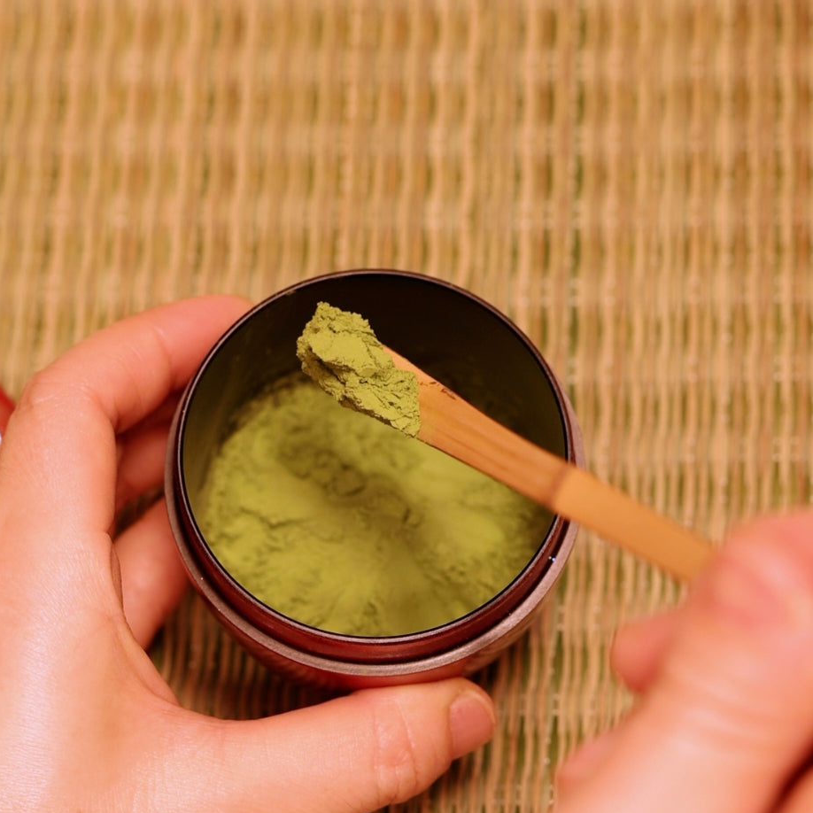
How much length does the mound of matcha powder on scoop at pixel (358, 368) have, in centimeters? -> 2.3 cm
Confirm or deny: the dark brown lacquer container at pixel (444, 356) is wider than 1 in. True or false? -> true
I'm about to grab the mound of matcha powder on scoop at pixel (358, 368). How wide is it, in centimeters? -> 1.1 cm
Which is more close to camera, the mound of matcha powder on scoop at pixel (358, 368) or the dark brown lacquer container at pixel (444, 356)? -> the mound of matcha powder on scoop
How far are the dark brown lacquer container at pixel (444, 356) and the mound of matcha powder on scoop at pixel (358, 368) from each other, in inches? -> 1.7 in
